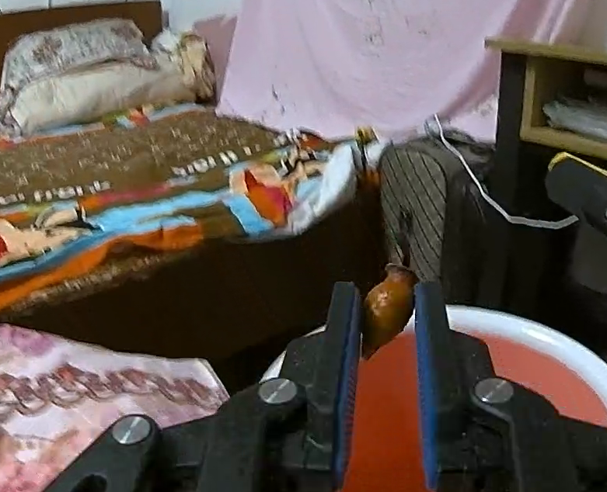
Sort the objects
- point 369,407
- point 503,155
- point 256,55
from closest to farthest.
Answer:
point 369,407 < point 503,155 < point 256,55

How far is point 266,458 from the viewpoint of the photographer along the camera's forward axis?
0.233 feet

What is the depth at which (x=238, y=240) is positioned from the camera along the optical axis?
2.484 ft

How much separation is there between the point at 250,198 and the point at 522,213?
0.46 m

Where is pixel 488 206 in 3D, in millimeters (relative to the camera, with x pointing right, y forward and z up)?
(304, 748, 62)

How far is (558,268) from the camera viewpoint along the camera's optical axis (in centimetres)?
99.6

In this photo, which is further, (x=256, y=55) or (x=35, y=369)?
(x=256, y=55)

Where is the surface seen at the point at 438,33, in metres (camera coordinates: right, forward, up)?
(0.336, 1.099, 0.541)

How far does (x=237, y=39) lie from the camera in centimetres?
172.8

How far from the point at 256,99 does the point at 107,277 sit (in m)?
1.18

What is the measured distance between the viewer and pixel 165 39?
83.51 inches

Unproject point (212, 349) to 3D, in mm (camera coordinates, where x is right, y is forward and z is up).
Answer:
(-155, 785, -175)

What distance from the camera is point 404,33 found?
1.19 m

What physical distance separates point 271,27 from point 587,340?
1413 millimetres

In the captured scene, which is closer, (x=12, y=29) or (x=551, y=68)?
(x=551, y=68)

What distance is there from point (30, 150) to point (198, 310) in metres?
1.08

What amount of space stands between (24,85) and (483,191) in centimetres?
187.3

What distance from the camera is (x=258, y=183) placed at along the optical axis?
100.7cm

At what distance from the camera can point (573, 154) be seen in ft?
1.98

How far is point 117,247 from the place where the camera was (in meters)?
0.68

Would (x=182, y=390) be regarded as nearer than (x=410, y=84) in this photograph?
Yes

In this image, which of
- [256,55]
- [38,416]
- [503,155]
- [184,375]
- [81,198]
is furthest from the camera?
[256,55]

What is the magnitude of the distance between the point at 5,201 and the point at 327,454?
1144mm
